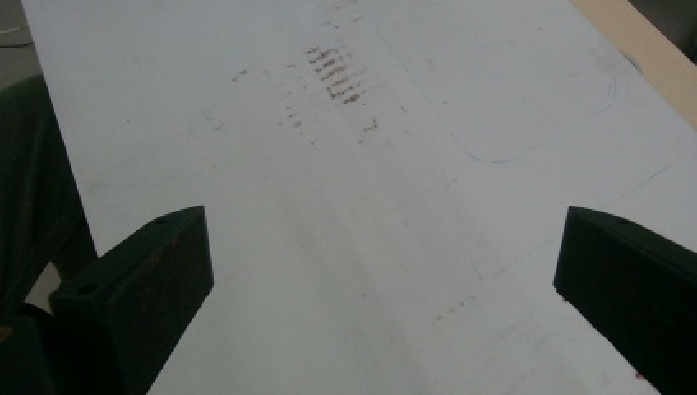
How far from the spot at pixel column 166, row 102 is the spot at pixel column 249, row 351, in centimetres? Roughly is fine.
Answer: Estimated: 22 centimetres.
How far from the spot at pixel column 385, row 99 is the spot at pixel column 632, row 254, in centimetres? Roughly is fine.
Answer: Estimated: 27 centimetres.
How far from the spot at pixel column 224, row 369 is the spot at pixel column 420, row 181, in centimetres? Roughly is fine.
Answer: Estimated: 20 centimetres.
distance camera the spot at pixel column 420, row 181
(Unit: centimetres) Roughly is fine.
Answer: Its depth is about 30 centimetres.
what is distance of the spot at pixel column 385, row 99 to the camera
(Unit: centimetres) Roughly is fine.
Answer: Close to 33 centimetres.
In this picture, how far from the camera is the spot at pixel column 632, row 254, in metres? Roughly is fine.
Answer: 0.07 metres from the camera.
